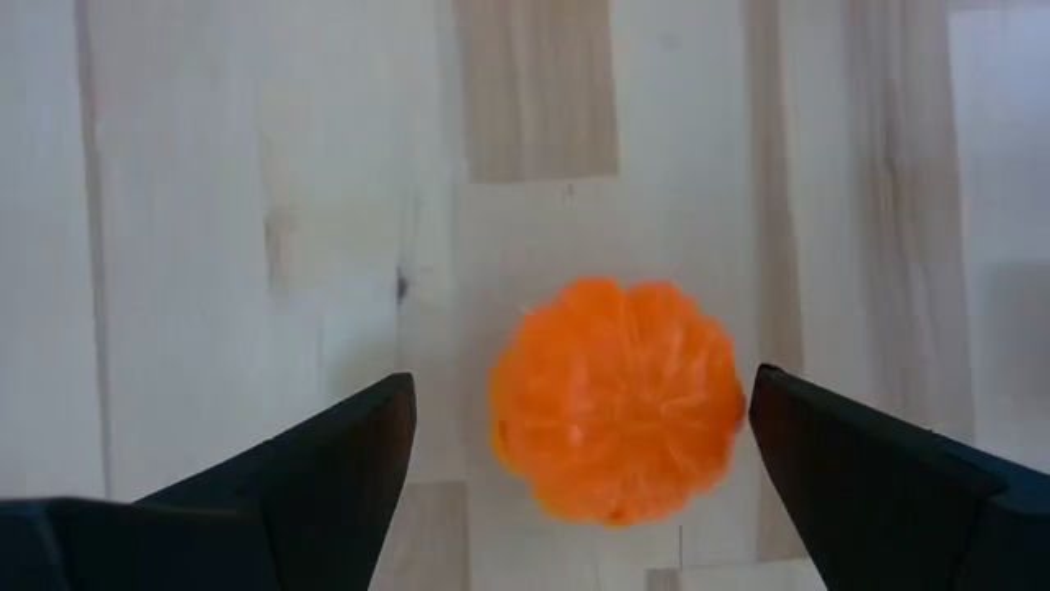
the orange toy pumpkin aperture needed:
5 cm
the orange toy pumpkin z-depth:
10 cm
